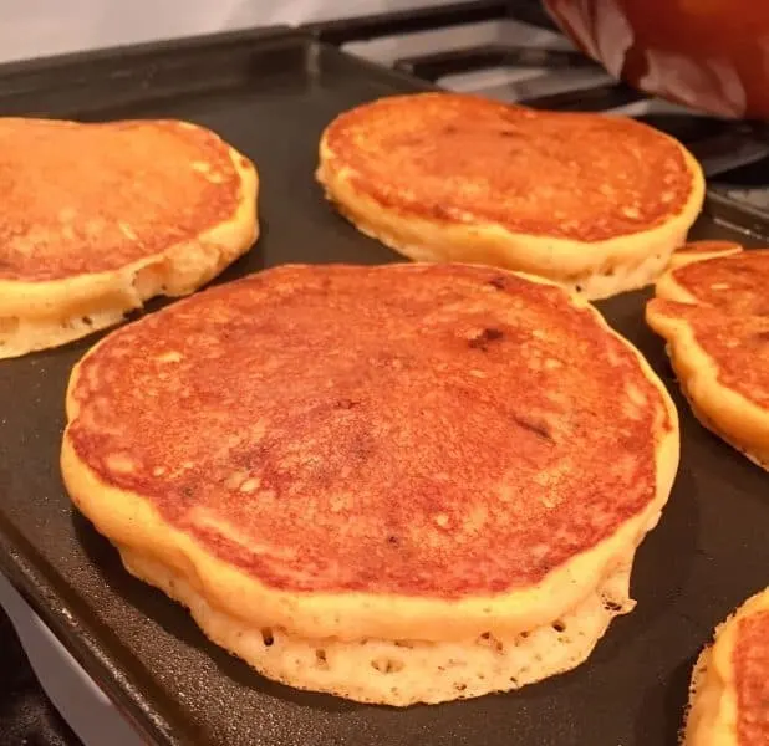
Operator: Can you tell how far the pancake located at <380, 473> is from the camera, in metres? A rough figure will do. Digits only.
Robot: 0.29
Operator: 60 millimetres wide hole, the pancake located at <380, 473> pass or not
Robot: no
